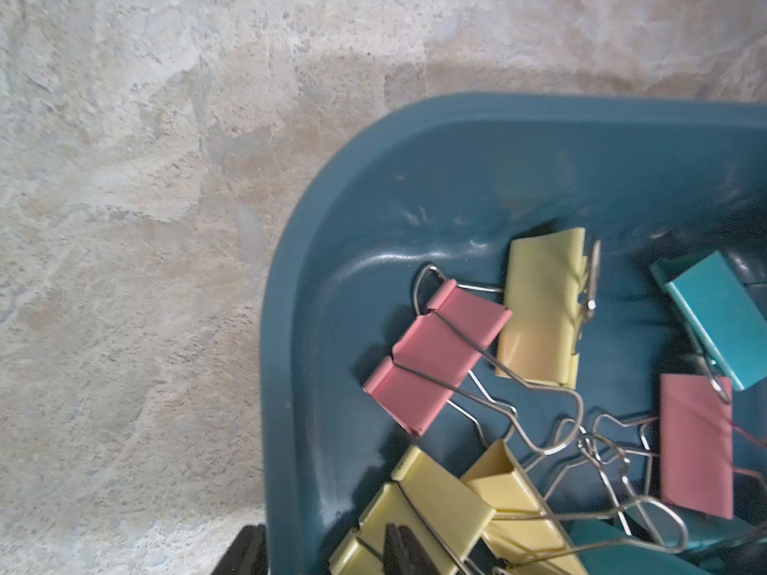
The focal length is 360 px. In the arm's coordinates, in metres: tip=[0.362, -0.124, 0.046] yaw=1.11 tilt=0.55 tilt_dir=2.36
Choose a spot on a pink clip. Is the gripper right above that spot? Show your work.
Pink clip: pixel (433, 351)
Where the gripper would land: (318, 483)
Gap right in the image ≈ 0.040 m
Gap up in the image ≈ 0.043 m
Image right, in the arm's axes = (cos(yaw), sin(yaw)) = (cos(1.11), sin(1.11)) = (0.445, 0.896)
Image up, in the arm's axes = (-sin(yaw), cos(yaw)) = (-0.896, 0.445)
Move = gap right × image right + gap up × image up = 0.040 × (0.445, 0.896) + 0.043 × (-0.896, 0.445) = (-0.021, 0.055) m
Target = tip + move = (0.362, -0.124) + (-0.021, 0.055) = (0.341, -0.069) m
Length of the move = √((-0.021)² + 0.055²) = 0.059 m
Lined up (within 0.02 m)? 0.059 ≥ 0.02, so no
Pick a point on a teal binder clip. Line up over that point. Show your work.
Teal binder clip: pixel (733, 335)
Where the gripper would land: (318, 483)
Gap right in the image ≈ 0.165 m
Gap up in the image ≈ 0.048 m
Image right, in the arm's axes = (cos(yaw), sin(yaw)) = (cos(1.11), sin(1.11)) = (0.445, 0.896)
Image up, in the arm's axes = (-sin(yaw), cos(yaw)) = (-0.896, 0.445)
Move = gap right × image right + gap up × image up = 0.165 × (0.445, 0.896) + 0.048 × (-0.896, 0.445) = (0.030, 0.169) m
Target = tip + move = (0.362, -0.124) + (0.030, 0.169) = (0.392, 0.045) m
Length of the move = √(0.030² + 0.169²) = 0.172 m
Lined up before moving (within 0.02 m)? 0.172 ≥ 0.02, so no
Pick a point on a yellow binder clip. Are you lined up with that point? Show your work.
Yellow binder clip: pixel (551, 271)
Where the gripper would land: (318, 483)
Gap right in the image ≈ 0.078 m
Gap up in the image ≈ 0.069 m
Image right, in the arm's axes = (cos(yaw), sin(yaw)) = (cos(1.11), sin(1.11)) = (0.445, 0.896)
Image up, in the arm's axes = (-sin(yaw), cos(yaw)) = (-0.896, 0.445)
Move = gap right × image right + gap up × image up = 0.078 × (0.445, 0.896) + 0.069 × (-0.896, 0.445) = (-0.027, 0.101) m
Target = tip + move = (0.362, -0.124) + (-0.027, 0.101) = (0.335, -0.023) m
Length of the move = √((-0.027)² + 0.101²) = 0.105 m
Lined up (within 0.02 m)? 0.105 ≥ 0.02, so no
